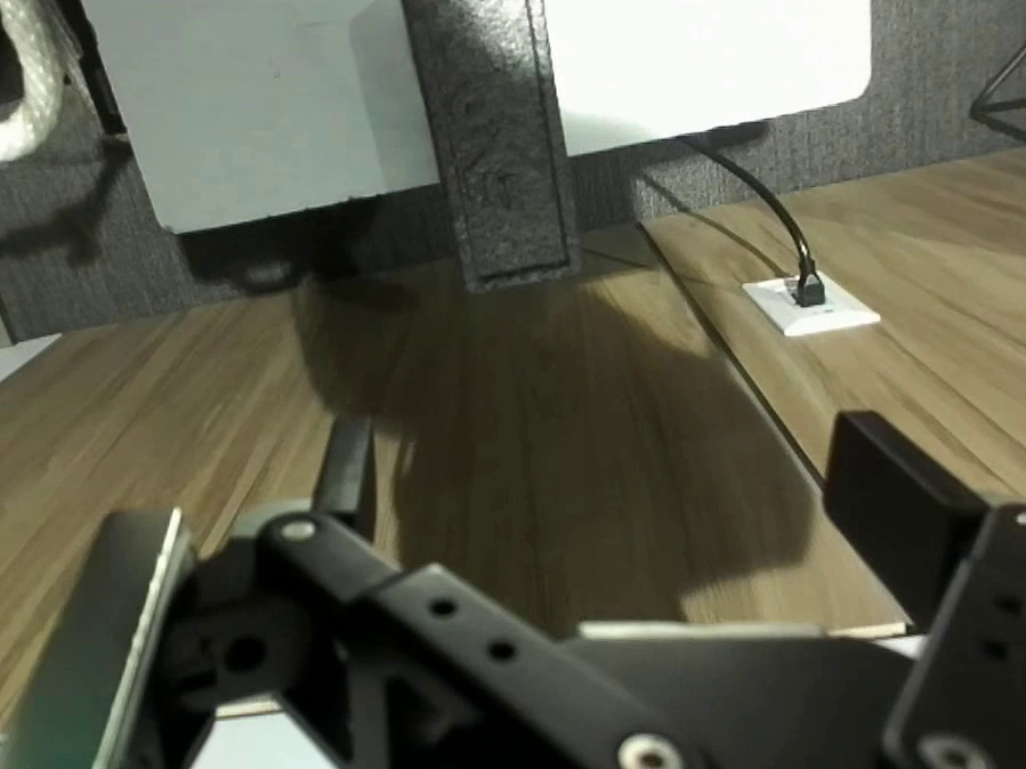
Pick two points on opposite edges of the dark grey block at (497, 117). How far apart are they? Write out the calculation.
Real size ≈ 4.9 cm
Opposite edges: (431, 130), (557, 107)
Size in the image = √((557 - 431)² + (130 - 107)²) = 128 px
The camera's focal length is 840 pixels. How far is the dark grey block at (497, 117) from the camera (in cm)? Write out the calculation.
Distance = focal length × real size / size in the image = 840 × 4.9 / 128 = 32.2 cm
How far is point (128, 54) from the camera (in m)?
0.34
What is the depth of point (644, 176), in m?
1.21
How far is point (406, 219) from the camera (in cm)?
122.6
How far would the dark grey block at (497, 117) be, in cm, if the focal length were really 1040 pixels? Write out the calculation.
Distance = focal length × real size / size in the image = 1040 × 4.9 / 128 = 39.8 cm
